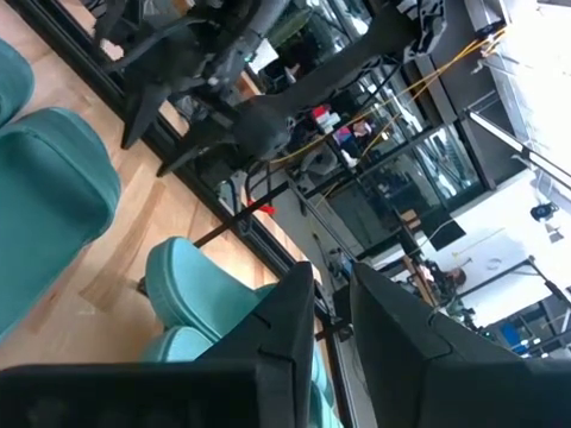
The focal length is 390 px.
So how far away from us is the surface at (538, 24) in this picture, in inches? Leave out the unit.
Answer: 137
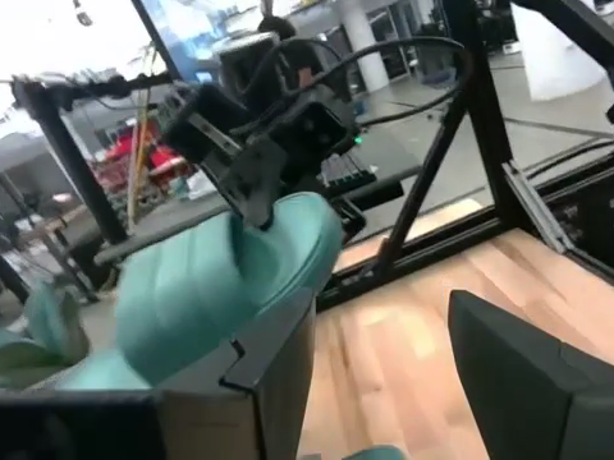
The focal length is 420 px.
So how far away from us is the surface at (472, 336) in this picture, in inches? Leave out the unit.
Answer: 3
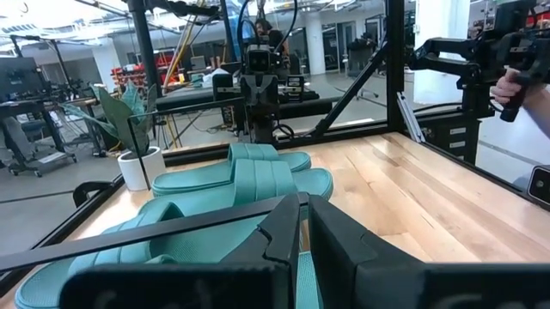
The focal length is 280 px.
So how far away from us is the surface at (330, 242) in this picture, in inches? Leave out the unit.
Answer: 3
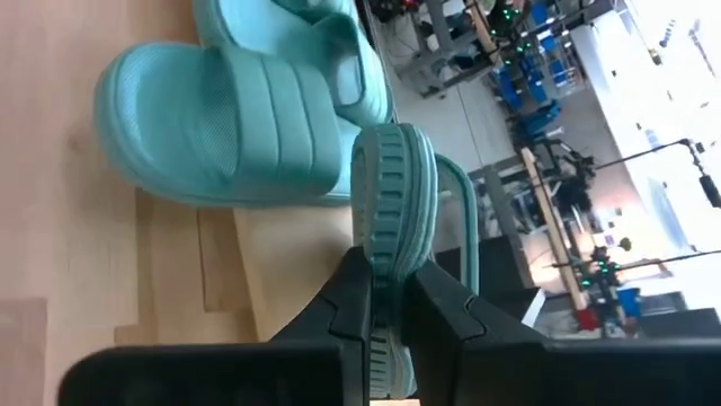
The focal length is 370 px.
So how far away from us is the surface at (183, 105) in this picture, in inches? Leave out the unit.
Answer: 8
